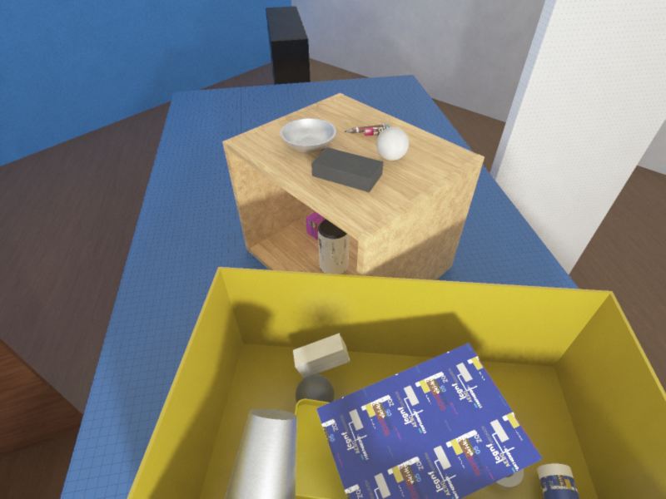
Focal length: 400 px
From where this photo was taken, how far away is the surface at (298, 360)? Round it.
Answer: 27 inches
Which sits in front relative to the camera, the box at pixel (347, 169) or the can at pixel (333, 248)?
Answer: The box
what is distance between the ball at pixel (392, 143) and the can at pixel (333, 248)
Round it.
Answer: 10 inches
